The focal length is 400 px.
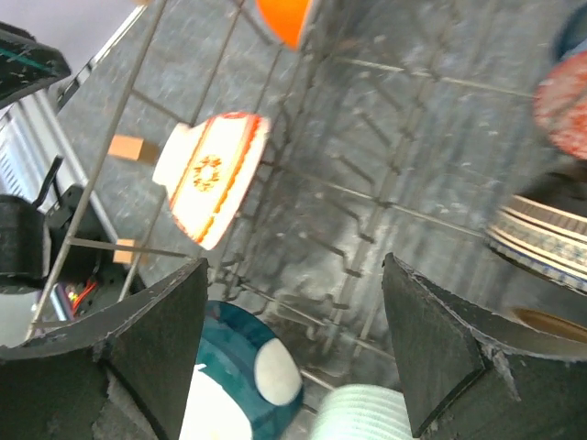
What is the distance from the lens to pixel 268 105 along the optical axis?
418 mm

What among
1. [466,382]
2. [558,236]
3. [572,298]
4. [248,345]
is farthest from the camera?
[572,298]

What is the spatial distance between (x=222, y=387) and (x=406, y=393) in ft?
0.506

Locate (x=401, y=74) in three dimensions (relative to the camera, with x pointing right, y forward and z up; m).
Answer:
(0.100, 0.364, 0.134)

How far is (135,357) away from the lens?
0.082 meters

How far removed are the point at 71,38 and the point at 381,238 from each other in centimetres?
54.6

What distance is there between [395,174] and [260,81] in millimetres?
185

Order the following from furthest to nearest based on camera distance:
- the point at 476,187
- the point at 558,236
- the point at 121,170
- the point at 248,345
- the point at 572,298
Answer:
1. the point at 121,170
2. the point at 476,187
3. the point at 572,298
4. the point at 248,345
5. the point at 558,236

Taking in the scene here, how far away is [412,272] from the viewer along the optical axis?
12.3 cm

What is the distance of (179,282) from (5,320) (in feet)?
1.767

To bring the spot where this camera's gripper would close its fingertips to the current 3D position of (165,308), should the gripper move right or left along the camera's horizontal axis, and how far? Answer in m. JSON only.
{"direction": "left", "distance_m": 0.033}

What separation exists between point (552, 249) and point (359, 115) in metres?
0.231

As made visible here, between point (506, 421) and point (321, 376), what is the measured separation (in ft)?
0.998

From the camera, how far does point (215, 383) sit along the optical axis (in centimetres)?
24.0

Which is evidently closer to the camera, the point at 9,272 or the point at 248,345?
the point at 248,345

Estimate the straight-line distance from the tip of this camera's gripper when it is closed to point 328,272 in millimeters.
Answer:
216

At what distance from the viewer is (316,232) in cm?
37.3

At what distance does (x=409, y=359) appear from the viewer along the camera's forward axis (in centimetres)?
11.2

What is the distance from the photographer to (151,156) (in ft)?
1.522

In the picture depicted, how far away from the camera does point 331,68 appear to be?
39.5cm

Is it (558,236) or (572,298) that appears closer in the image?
(558,236)

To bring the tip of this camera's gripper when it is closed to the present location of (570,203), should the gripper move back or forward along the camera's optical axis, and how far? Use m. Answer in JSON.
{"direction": "forward", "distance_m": 0.045}

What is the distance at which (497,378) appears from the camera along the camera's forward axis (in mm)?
63

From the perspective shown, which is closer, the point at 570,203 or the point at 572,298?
the point at 570,203

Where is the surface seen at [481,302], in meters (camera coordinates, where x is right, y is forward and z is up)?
(0.147, 0.306, -0.064)

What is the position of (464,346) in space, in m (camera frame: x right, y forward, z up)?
(0.033, 0.075, -0.024)

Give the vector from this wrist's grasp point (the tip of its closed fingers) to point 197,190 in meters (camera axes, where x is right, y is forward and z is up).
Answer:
(-0.065, 0.118, 0.037)
